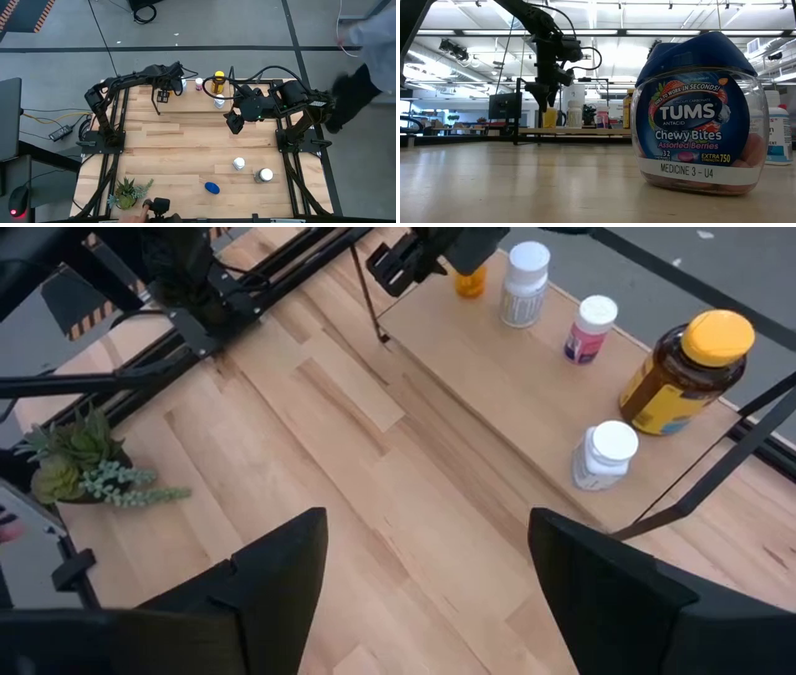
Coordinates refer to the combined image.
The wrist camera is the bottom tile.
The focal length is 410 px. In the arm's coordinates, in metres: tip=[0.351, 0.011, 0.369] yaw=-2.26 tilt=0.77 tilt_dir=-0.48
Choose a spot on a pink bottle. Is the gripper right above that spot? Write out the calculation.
Pink bottle: at (587, 326)
Spot straight below the gripper: (471, 597)
Gap right in the image ≈ 0.143 m
Gap up in the image ≈ 0.265 m
Image right, in the arm's axes = (cos(yaw), sin(yaw)) = (cos(-2.26), sin(-2.26)) = (-0.636, -0.772)
Image up, in the arm's axes = (-sin(yaw), cos(yaw)) = (0.772, -0.636)
Move = gap right * image right + gap up * image up = 0.143 * (-0.636, -0.772) + 0.265 * (0.772, -0.636) = (0.114, -0.279) m
Target = tip + move = (0.351, 0.011) + (0.114, -0.279) = (0.465, -0.268) m
Distance to move = sqrt(0.114^2 + (-0.279)^2) = 0.301 m
Lined up (within 0.02 m)? 0.301 >= 0.02, so no
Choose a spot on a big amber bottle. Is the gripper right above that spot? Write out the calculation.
Big amber bottle: at (684, 370)
Spot straight below the gripper: (471, 597)
Gap right in the image ≈ 0.199 m
Gap up in the image ≈ 0.175 m
Image right, in the arm's axes = (cos(yaw), sin(yaw)) = (cos(-2.26), sin(-2.26)) = (-0.636, -0.772)
Image up, in the arm's axes = (-sin(yaw), cos(yaw)) = (0.772, -0.636)
Move = gap right * image right + gap up * image up = 0.199 * (-0.636, -0.772) + 0.175 * (0.772, -0.636) = (0.009, -0.265) m
Target = tip + move = (0.351, 0.011) + (0.009, -0.265) = (0.360, -0.254) m
Distance to move = sqrt(0.009^2 + (-0.265)^2) = 0.265 m
Lined up (within 0.02 m)? 0.265 >= 0.02, so no
